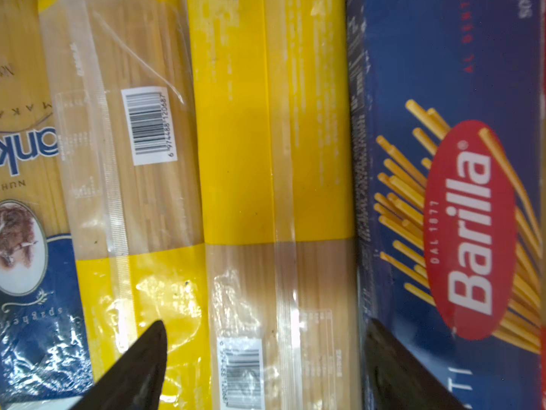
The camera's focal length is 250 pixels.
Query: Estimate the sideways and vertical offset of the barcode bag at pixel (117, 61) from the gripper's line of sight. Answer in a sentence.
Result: The sideways and vertical offset from the gripper's axis to the barcode bag at pixel (117, 61) is 0.074 meters to the left and 0.083 meters up.
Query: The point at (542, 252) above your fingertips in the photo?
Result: Yes.
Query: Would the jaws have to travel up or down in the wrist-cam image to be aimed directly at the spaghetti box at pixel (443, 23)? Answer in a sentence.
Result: To point right at the spaghetti box at pixel (443, 23), the image-frame shift for the gripper is up.
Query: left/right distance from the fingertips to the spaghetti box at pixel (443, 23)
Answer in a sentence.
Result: Measured sideways from the fingers, the position of the spaghetti box at pixel (443, 23) is 0.077 meters to the right.
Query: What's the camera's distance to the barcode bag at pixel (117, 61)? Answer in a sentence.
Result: From the viewpoint of this photo, the barcode bag at pixel (117, 61) is 0.134 meters away.
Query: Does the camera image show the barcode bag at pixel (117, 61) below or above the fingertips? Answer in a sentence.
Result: In the camera image, the barcode bag at pixel (117, 61) is above the fingertips.
